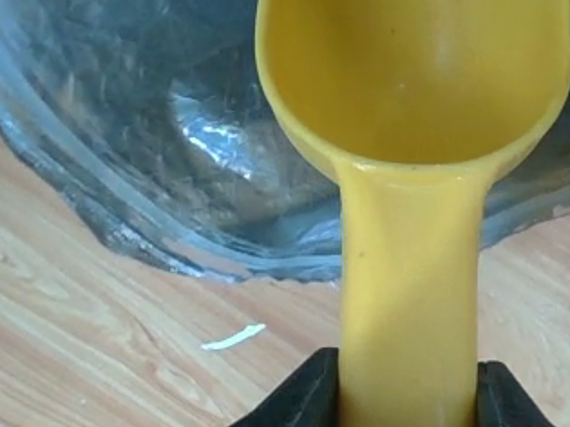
How far away from the viewer does the surface at x=295, y=201 sit? Give it in cm.

approximately 18.5 cm

So how far away from us is the surface at x=22, y=337 in this picture? Give it in cm.

approximately 41.3 cm

Which sits closer to the camera, the surface at x=198, y=241 or the surface at x=518, y=420, in this frame?

the surface at x=518, y=420

Say the depth of the surface at x=366, y=248. Give it in cm.

approximately 12.3 cm

What's the camera depth reading for the surface at x=13, y=85? Give it in cm.

approximately 17.9 cm

